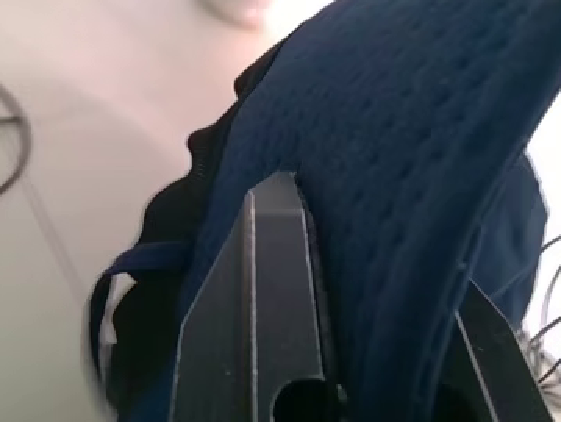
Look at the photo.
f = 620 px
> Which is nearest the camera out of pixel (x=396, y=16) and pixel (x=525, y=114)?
Pixel (x=525, y=114).
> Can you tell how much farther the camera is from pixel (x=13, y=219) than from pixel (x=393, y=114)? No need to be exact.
13in.
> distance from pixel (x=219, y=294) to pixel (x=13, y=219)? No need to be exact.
15in.
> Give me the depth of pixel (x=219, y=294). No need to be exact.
3in.
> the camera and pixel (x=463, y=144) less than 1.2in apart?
No.
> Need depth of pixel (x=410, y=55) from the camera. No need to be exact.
3in.
